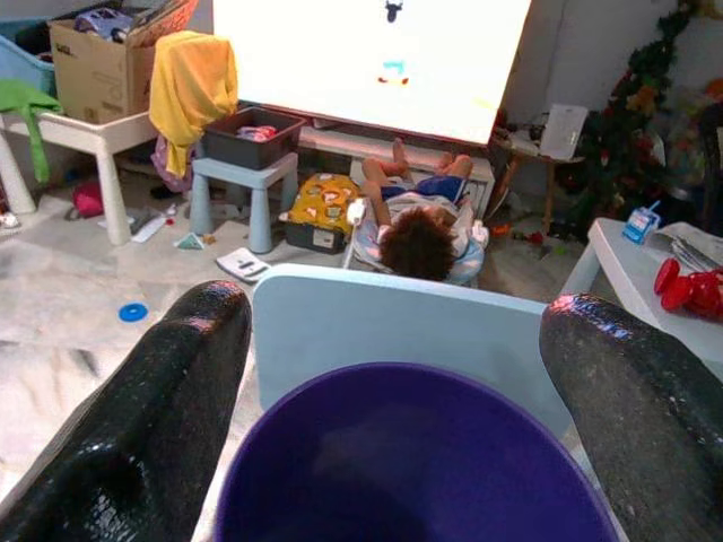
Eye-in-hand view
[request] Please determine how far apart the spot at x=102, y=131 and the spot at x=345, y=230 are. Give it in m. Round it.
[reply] 0.77 meters
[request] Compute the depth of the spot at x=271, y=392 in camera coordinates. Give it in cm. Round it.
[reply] 51 centimeters
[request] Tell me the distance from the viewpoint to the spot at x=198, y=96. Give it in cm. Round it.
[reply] 142 centimeters
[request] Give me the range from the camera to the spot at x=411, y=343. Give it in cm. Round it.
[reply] 47 centimeters
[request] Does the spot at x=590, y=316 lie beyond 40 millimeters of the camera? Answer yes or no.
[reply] yes
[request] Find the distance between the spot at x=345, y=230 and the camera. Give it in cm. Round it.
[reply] 154 centimeters
